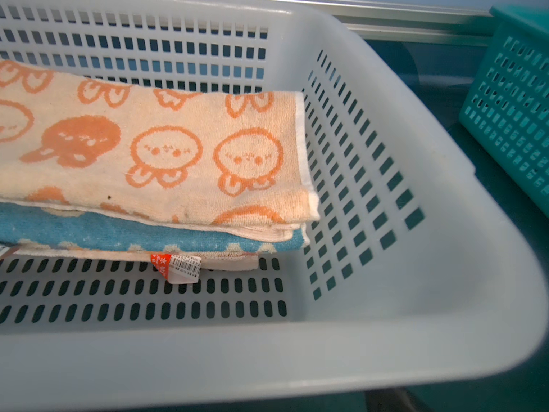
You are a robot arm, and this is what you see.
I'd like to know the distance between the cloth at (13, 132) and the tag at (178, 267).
approx. 0.140 m
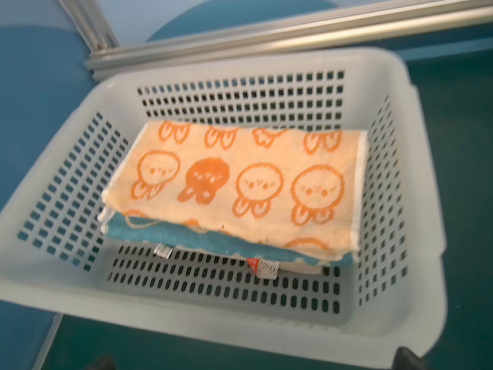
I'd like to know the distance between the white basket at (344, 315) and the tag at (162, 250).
approx. 0.171 m
